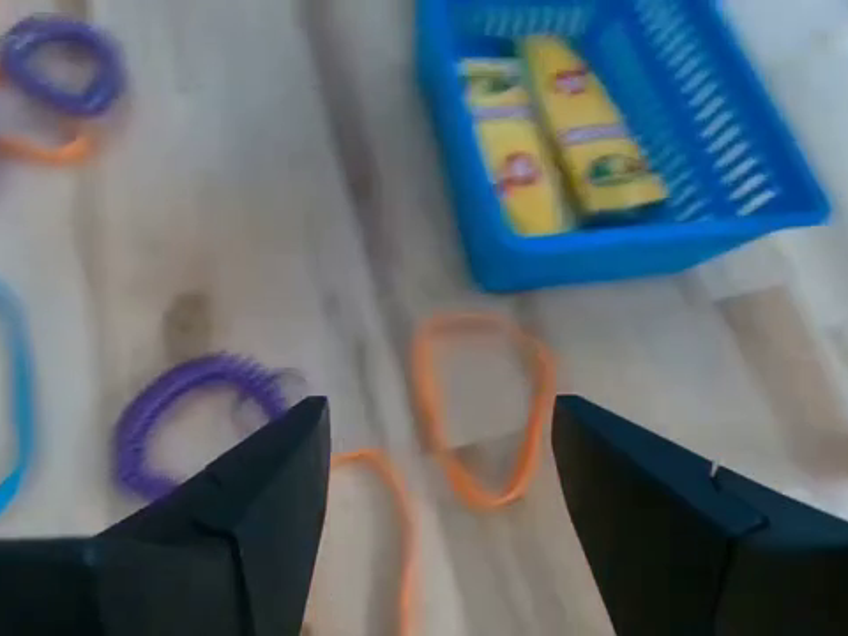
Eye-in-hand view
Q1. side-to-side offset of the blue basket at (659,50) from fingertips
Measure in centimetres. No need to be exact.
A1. right 10 centimetres

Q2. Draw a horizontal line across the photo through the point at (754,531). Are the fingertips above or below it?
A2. above

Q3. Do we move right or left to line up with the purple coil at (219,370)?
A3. left

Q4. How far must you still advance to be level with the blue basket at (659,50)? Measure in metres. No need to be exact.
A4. 0.16 metres

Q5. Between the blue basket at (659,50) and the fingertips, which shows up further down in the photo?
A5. the fingertips

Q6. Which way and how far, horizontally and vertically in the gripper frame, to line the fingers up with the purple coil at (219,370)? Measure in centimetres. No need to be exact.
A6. left 7 centimetres, then down 2 centimetres

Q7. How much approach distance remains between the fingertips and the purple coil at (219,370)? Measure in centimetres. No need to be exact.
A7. 7 centimetres

